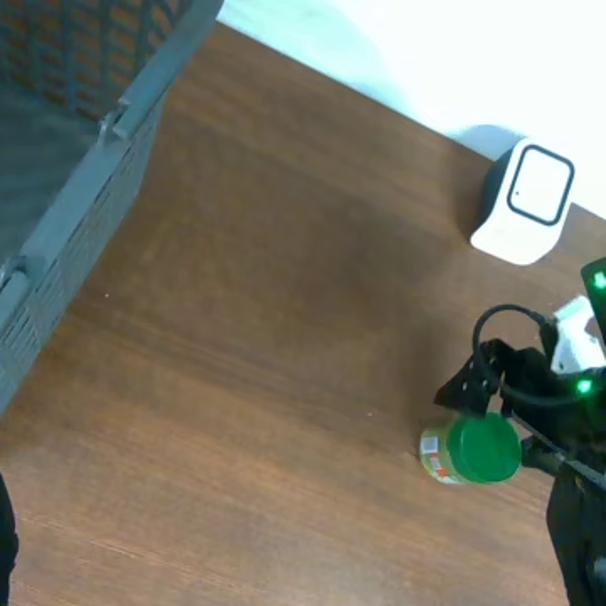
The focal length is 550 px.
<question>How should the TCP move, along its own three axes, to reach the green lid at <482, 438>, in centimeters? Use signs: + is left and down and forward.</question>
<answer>[-16.7, 23.3, 29.5]</answer>
